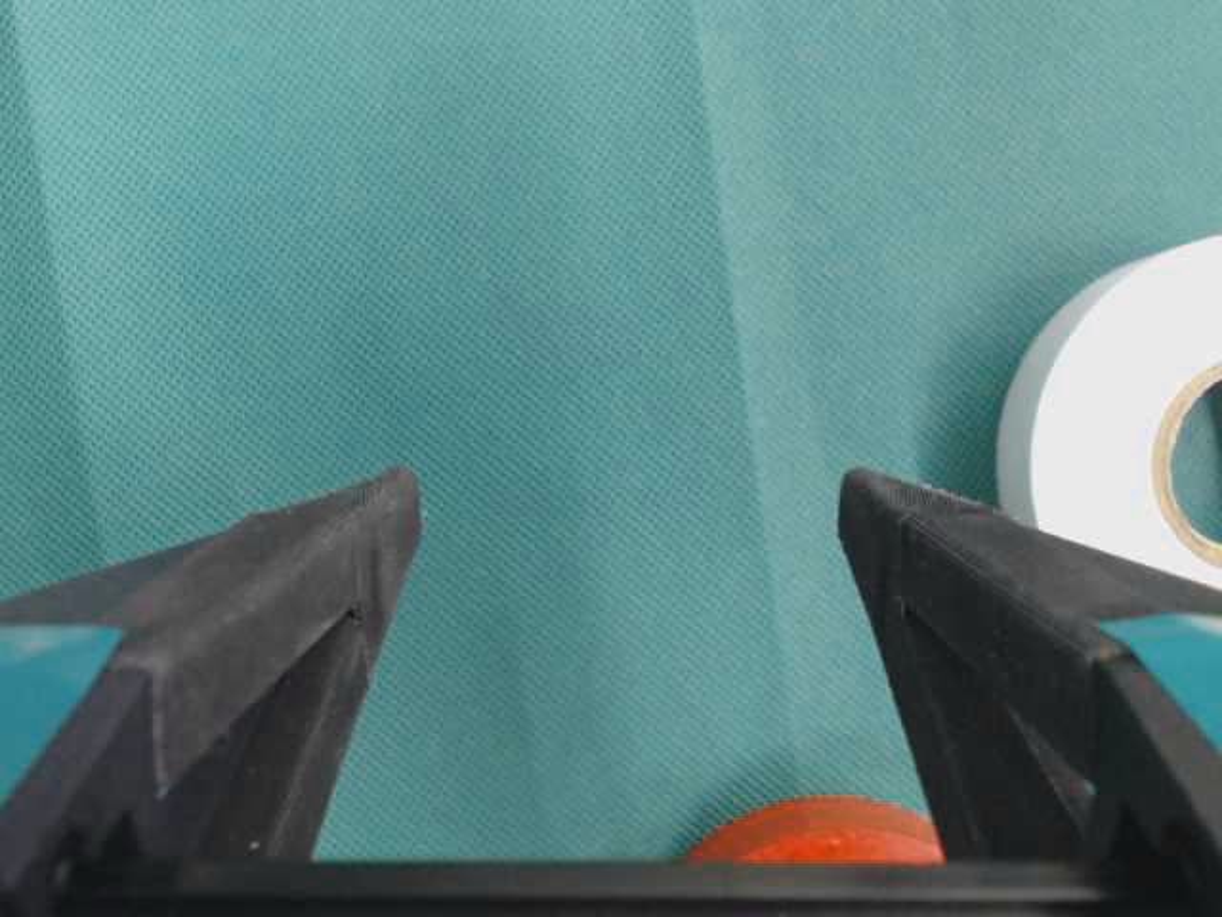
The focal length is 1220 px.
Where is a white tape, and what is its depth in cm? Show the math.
Location: (1110, 381)
Edges: (1003, 412), (1184, 412)
Size in pixels = 1184 - 1003 = 181 px
Real size ≈ 2.8 cm
Distance = focal length * real size / size in pixels = 1220 * 2.8 / 181 = 18.9 cm
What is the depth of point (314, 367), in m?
0.21
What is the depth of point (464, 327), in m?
0.21
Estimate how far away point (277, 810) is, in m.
0.13
